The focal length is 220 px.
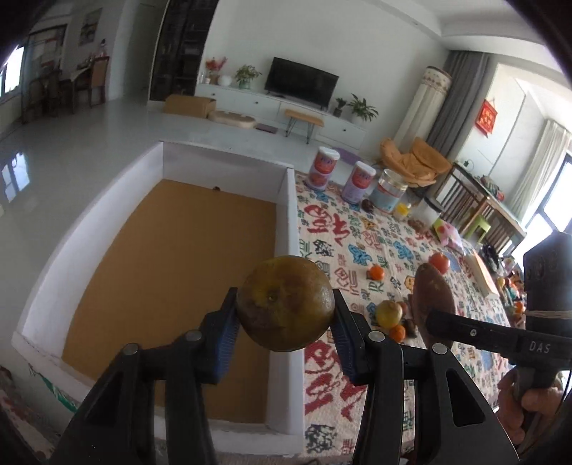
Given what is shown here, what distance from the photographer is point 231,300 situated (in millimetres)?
100

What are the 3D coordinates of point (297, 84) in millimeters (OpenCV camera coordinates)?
(185, -1954, 2348)

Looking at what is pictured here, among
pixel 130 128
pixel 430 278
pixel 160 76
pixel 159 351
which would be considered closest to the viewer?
pixel 159 351

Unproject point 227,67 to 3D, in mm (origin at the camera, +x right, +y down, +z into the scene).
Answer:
(-739, -2253, 2228)

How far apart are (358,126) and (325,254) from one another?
2.759 meters

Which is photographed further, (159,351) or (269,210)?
(269,210)

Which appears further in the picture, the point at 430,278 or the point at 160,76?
the point at 160,76

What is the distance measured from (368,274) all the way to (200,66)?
10.257 feet

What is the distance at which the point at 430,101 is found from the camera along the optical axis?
6.355ft

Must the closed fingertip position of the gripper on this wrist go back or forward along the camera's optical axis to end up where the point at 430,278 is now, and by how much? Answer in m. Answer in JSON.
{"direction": "forward", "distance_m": 0.047}

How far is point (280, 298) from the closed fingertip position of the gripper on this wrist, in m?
0.045

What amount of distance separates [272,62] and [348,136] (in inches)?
55.88

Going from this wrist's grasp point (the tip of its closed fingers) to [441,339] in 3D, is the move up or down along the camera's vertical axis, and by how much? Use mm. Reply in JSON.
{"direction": "down", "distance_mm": 52}

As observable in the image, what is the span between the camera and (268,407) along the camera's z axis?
20.9 cm

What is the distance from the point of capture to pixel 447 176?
203.2 centimetres

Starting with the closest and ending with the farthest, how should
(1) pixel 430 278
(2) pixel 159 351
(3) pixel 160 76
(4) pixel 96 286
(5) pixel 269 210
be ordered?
(2) pixel 159 351
(1) pixel 430 278
(4) pixel 96 286
(5) pixel 269 210
(3) pixel 160 76

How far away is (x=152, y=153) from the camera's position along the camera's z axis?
36.7 centimetres

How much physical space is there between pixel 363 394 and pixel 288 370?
0.584 feet

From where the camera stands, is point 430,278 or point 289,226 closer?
point 430,278

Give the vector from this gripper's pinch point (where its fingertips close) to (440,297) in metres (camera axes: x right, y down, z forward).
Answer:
(0.141, 0.019, 0.025)

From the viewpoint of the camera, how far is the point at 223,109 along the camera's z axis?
2.509 m

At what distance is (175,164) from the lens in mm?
436

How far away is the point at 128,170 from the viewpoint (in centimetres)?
29.9

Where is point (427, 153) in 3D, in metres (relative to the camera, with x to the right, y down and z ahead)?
(1.695, -0.977, 2.069)

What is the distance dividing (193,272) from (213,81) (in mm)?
3043

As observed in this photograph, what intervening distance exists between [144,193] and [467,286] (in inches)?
37.55

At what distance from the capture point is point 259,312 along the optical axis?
8.7cm
